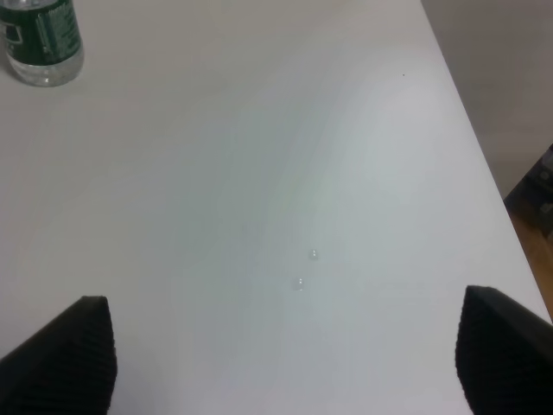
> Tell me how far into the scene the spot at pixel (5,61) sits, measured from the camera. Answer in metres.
Around 0.448 m.
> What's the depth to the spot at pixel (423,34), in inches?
Roughly 22.1 in.
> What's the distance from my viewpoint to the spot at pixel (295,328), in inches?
I'd estimate 13.3 in.
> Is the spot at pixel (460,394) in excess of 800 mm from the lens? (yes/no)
No.
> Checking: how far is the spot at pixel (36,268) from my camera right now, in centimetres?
Roughly 33.8 cm.
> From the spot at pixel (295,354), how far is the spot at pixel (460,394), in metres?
Roughly 0.104 m in a straight line.
